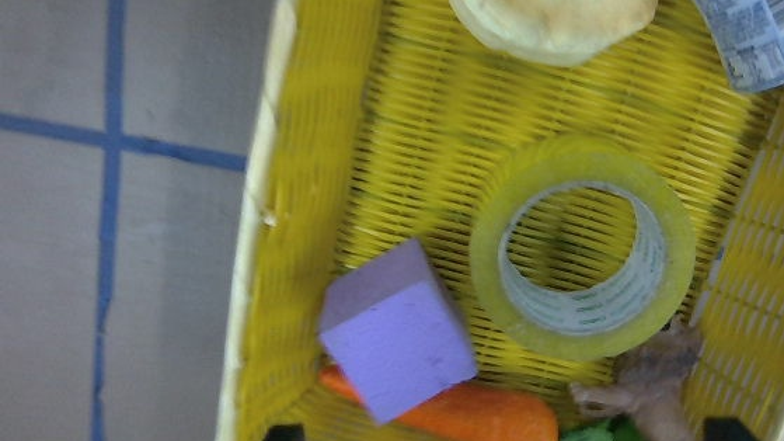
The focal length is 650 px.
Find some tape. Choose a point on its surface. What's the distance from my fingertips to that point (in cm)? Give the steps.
Where the fingertips would meet: pixel (499, 437), depth ≈ 16.0 cm
Tape: pixel (599, 320), depth ≈ 34.1 cm
Forward = object depth − fingertip depth = 34.1 − 16.0 = 18.1 cm
Right of the fingertips ≈ 6.6 cm
Down from the fingertips ≈ 0.4 cm
Distance = √(forward² + right² + down²) = √(18.1² + 6.6² + 0.4²) = 19.3 cm
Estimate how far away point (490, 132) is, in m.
0.36
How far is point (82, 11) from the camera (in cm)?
35.2
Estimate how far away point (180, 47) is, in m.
0.36
